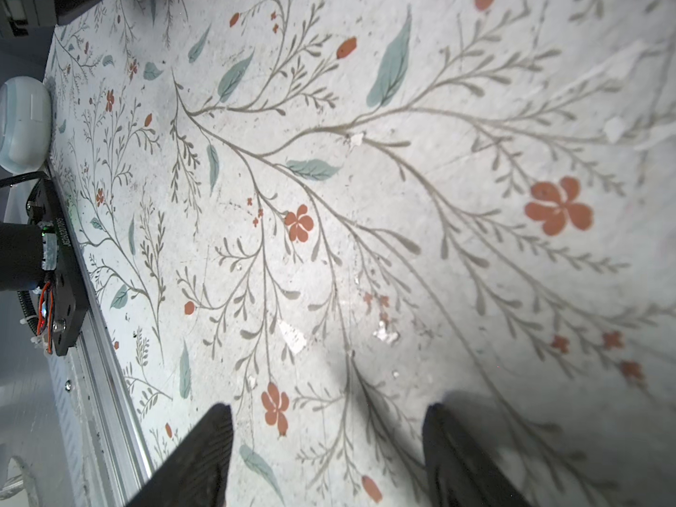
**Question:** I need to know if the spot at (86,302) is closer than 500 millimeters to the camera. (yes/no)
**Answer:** yes

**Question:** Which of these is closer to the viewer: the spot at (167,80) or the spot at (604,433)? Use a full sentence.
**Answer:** Weighing the spot at (167,80) against the spot at (604,433) for camera distance, the nearer is the spot at (604,433).

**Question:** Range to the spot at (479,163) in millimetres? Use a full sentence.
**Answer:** Looking through the camera, the spot at (479,163) is about 92 millimeters away.

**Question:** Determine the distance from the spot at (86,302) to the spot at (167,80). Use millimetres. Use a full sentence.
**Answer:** The segment joining the spot at (86,302) and the spot at (167,80) has a length of 196 millimeters.

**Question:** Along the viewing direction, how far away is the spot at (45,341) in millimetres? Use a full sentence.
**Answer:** The distance between the lens and the spot at (45,341) is 300 millimeters.

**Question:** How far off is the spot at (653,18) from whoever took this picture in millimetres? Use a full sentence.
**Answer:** The picture puts the spot at (653,18) at a depth of 72 millimeters.

